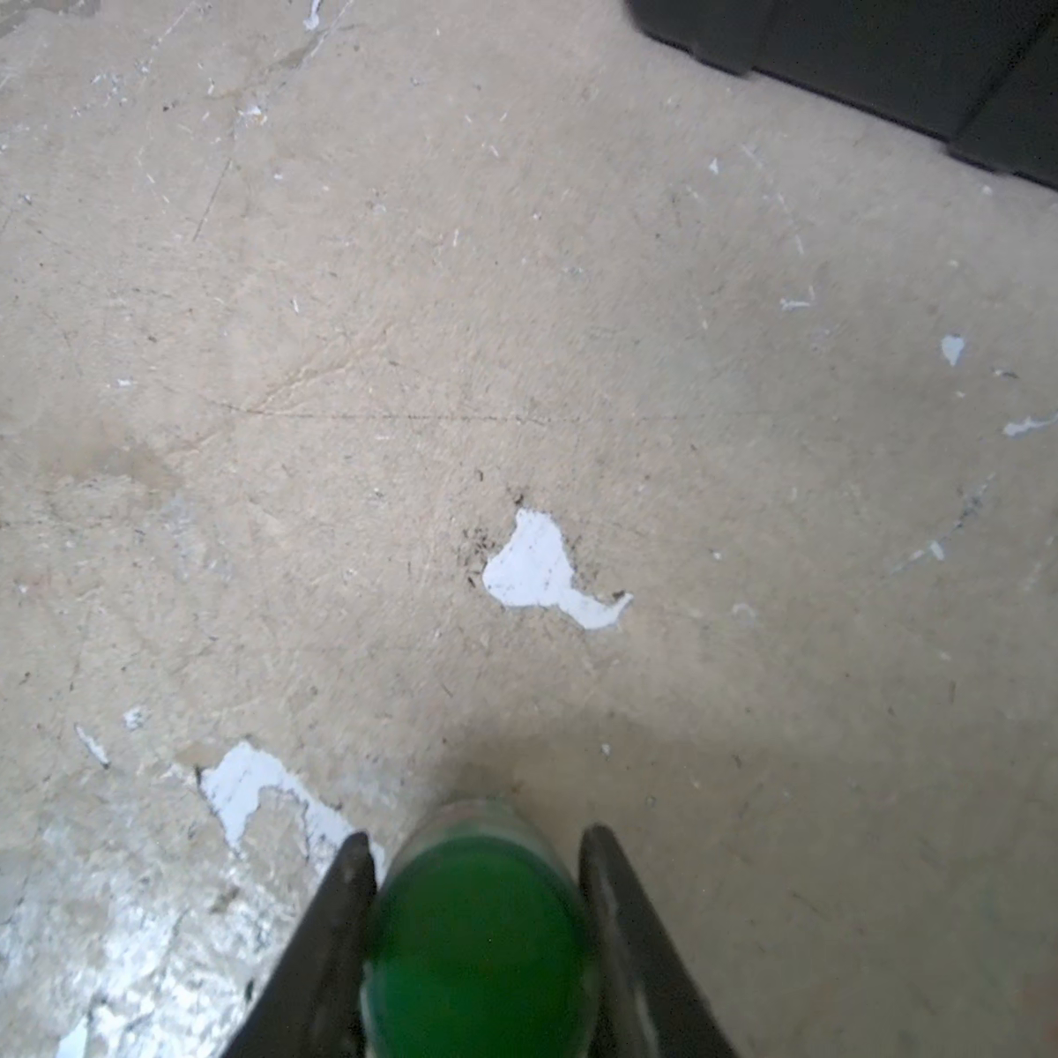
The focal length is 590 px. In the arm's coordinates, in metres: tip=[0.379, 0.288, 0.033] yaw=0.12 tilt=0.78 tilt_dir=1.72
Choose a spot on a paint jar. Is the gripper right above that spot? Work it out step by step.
Paint jar: at (476, 935)
Going straight down, the gripper lands at: (472, 867)
Gap right in the picture ≈ 0.002 m
Gap up in the picture ≈ -0.004 m
Picture right, in the arm's axes = (cos(yaw), sin(yaw)) = (cos(0.12), sin(0.12)) = (0.993, 0.120)
Picture up, in the arm's axes = (-sin(yaw), cos(yaw)) = (-0.120, 0.993)
Move = gap right · picture right + gap up · picture up = 0.002 · (0.993, 0.120) + (-0.004) · (-0.120, 0.993) = (0.002, -0.004) m
Goal = tip + move = (0.379, 0.288) + (0.002, -0.004) = (0.381, 0.284) m
Distance to move = √(0.002² + (-0.004)²) = 0.004 m
Lined up (within 0.02 m)? 0.004 < 0.02, so yes
